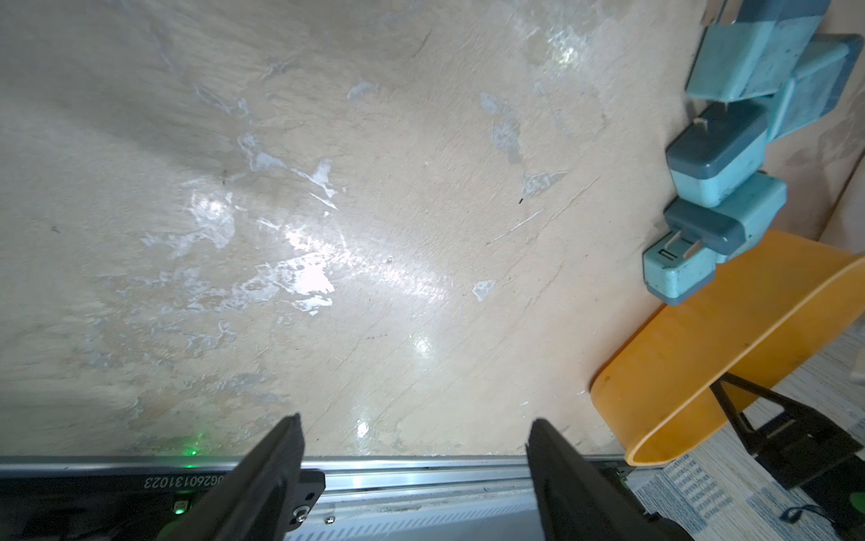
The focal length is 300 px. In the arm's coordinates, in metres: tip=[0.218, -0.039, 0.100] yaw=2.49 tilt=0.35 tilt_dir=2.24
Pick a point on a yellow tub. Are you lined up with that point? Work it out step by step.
Yellow tub: at (743, 336)
Where the gripper would land: (368, 276)
Gap right in the image ≈ 0.287 m
Gap up in the image ≈ -0.086 m
Image right, in the arm's axes = (cos(yaw), sin(yaw)) = (cos(2.49), sin(2.49)) = (-0.795, 0.606)
Image up, in the arm's axes = (-sin(yaw), cos(yaw)) = (-0.606, -0.795)
Move = gap right × image right + gap up × image up = 0.287 × (-0.795, 0.606) + (-0.086) × (-0.606, -0.795) = (-0.176, 0.242) m
New position = tip + move = (0.218, -0.039) + (-0.176, 0.242) = (0.042, 0.203) m
Distance to move = √((-0.176)² + 0.242²) = 0.299 m
Lined up (within 0.02 m)? 0.299 ≥ 0.02, so no
